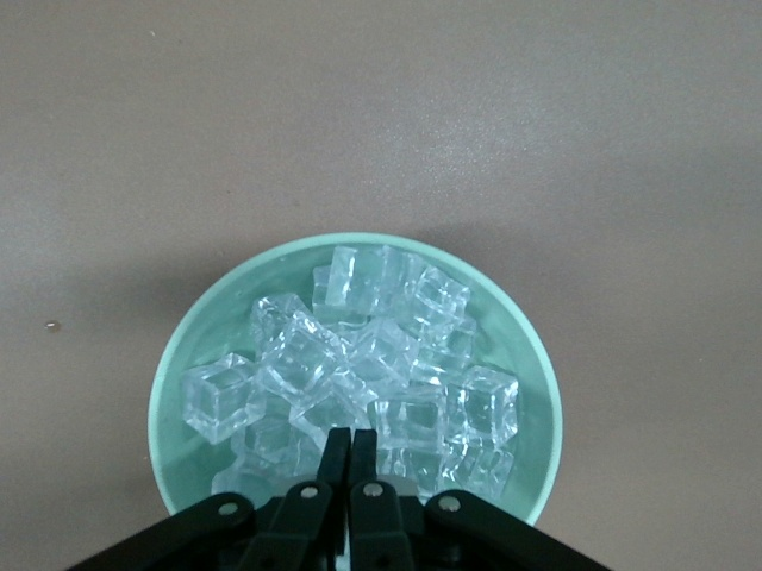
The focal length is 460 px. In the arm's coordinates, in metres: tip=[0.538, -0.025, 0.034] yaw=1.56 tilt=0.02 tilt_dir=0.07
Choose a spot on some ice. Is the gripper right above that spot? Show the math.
Ice: pixel (360, 371)
Spot straight below the gripper: (358, 408)
Error right in the picture ≈ 0.003 m
Error up in the picture ≈ 0.029 m
Picture right, in the arm's axes = (cos(yaw), sin(yaw)) = (cos(1.56), sin(1.56)) = (0.011, 1.000)
Picture up, in the arm's axes = (-sin(yaw), cos(yaw)) = (-1.000, 0.011)
Move = error right × picture right + error up × picture up = 0.003 × (0.011, 1.000) + 0.029 × (-1.000, 0.011) = (-0.029, 0.003) m
New position = tip + move = (0.538, -0.025) + (-0.029, 0.003) = (0.509, -0.022) m
Length of the move = √((-0.029)² + 0.003²) = 0.029 m
Lined up (within 0.02 m)? 0.029 ≥ 0.02, so no
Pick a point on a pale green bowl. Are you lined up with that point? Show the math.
Pale green bowl: pixel (530, 345)
Spot straight below the gripper: (358, 408)
Error right in the picture ≈ 0.061 m
Error up in the picture ≈ 0.040 m
Picture right, in the arm's axes = (cos(yaw), sin(yaw)) = (cos(1.56), sin(1.56)) = (0.011, 1.000)
Picture up, in the arm's axes = (-sin(yaw), cos(yaw)) = (-1.000, 0.011)
Move = error right × picture right + error up × picture up = 0.061 × (0.011, 1.000) + 0.040 × (-1.000, 0.011) = (-0.039, 0.061) m
New position = tip + move = (0.538, -0.025) + (-0.039, 0.061) = (0.499, 0.036) m
Length of the move = √((-0.039)² + 0.061²) = 0.072 m
Lined up (within 0.02 m)? 0.072 ≥ 0.02, so no
